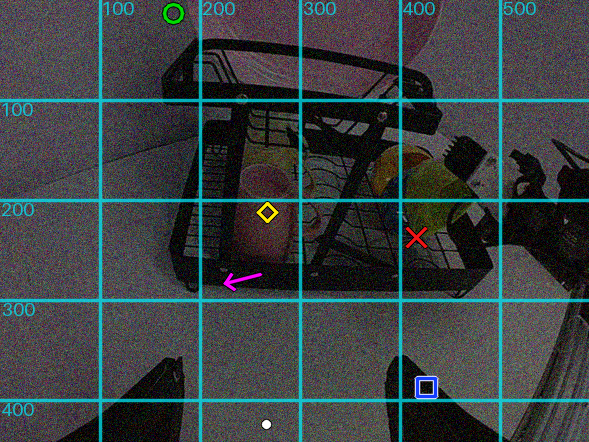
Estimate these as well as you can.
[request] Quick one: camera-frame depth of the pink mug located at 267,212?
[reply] Approximately 29.8cm.
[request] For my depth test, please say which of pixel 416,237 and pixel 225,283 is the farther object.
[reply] Pixel 416,237.
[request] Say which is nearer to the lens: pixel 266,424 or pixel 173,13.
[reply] Pixel 266,424.
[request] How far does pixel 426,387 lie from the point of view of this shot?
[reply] Approximately 7.0cm.
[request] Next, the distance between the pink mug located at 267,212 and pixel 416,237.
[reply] Approximately 27.2cm.
